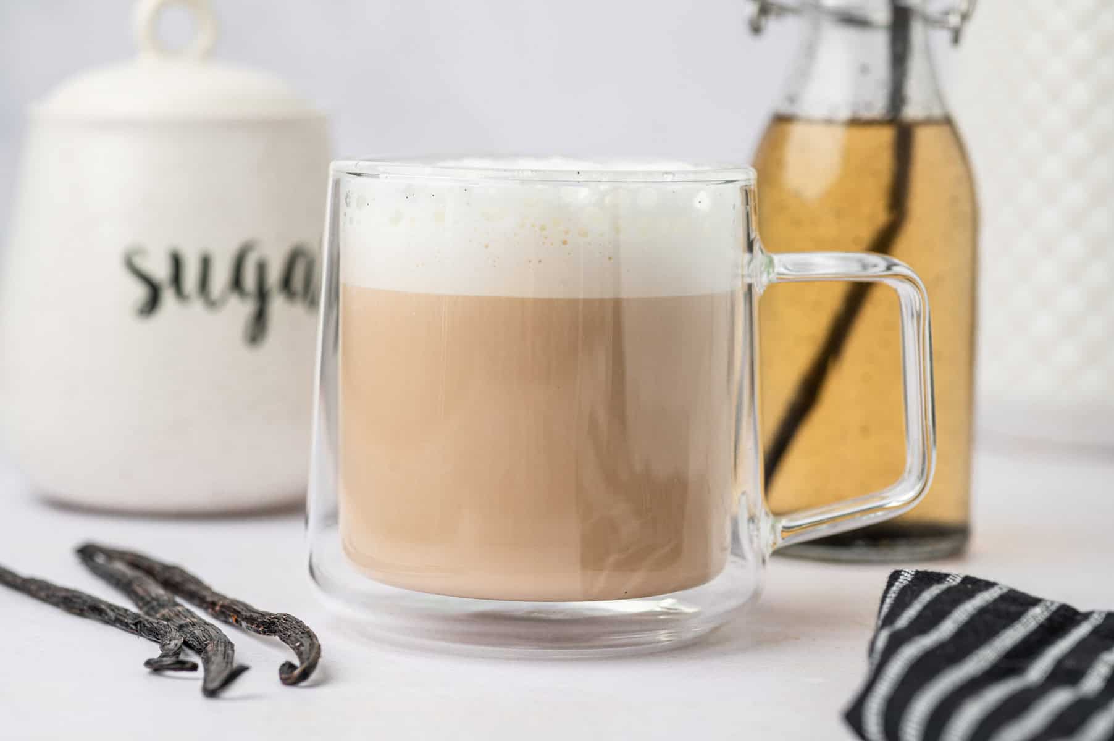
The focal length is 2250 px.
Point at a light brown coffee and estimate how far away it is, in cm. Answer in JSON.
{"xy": [537, 441], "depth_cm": 44.4}
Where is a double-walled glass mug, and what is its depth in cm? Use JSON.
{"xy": [558, 400], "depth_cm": 44.4}
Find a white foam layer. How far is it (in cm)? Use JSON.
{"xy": [540, 234], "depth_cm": 44.1}
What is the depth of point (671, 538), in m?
0.456
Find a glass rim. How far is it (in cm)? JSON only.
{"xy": [549, 168], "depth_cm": 45.7}
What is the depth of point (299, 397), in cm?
59.1
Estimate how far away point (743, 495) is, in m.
0.479
